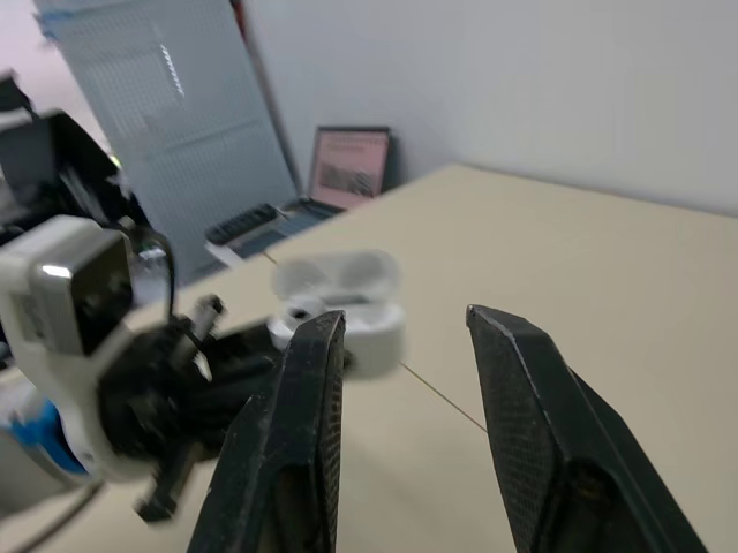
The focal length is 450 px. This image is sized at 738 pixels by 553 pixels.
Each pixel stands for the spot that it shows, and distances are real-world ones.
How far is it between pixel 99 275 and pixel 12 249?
0.100 feet

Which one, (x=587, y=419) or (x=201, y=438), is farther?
(x=201, y=438)

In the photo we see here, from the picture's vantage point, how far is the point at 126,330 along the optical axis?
206 millimetres

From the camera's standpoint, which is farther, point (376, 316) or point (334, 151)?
point (334, 151)

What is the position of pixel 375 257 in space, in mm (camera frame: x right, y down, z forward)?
(3, -9, 181)

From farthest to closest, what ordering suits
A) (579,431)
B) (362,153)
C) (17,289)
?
(362,153) > (17,289) > (579,431)

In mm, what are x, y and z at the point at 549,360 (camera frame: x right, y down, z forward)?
(29, 13, 72)

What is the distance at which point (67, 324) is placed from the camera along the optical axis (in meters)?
0.17

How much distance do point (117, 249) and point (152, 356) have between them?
0.157 ft

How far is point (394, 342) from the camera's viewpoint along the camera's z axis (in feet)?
0.57

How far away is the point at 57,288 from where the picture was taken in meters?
0.16

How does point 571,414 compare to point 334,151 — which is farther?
point 334,151

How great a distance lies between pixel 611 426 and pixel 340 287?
0.13 metres

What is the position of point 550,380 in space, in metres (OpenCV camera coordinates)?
(0.028, 0.016, 0.068)

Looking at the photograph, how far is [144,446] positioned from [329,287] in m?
0.10

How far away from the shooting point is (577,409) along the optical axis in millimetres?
64

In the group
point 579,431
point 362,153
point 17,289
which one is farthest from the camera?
point 362,153

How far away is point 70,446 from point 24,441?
0.03 meters

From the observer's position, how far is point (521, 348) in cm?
7.4

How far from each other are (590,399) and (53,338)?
0.19 metres

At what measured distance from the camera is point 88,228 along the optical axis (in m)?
0.18

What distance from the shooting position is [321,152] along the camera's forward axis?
1191 mm

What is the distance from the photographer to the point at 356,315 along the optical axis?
17.8cm
